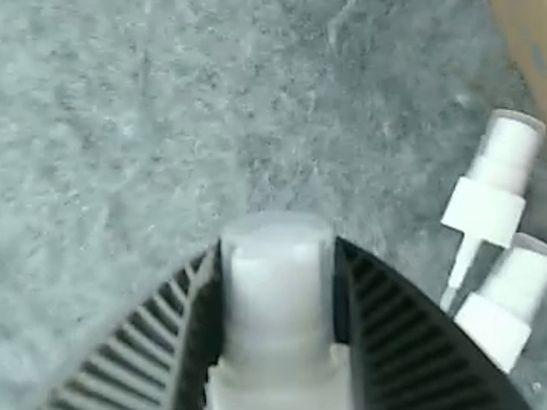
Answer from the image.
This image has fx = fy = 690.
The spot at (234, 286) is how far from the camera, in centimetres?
I'd estimate 12.4 cm.
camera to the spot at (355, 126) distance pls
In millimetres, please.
Roughly 231 mm from the viewpoint.
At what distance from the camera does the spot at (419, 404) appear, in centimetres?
I'd say 9.2 cm.
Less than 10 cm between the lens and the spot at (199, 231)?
No
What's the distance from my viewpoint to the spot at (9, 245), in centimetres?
About 25.1 cm from the camera.
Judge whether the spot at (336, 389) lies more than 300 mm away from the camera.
No
